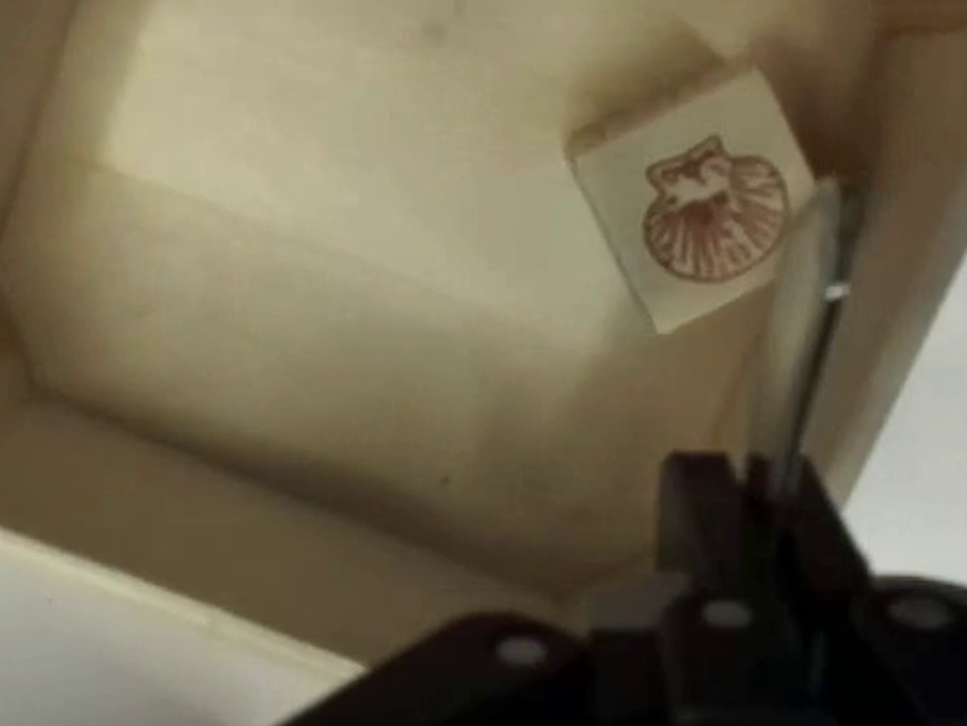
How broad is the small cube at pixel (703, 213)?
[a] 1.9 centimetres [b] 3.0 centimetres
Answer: [b]
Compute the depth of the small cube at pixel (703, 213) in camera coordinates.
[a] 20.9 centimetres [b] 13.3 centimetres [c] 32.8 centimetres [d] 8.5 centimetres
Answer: [a]
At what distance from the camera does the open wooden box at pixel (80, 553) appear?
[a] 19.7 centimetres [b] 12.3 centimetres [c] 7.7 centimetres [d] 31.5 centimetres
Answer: [a]
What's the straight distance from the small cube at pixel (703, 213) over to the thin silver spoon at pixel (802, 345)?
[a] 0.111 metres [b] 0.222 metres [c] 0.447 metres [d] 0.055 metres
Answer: [d]
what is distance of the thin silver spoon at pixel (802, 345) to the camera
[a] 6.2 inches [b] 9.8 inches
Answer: [a]
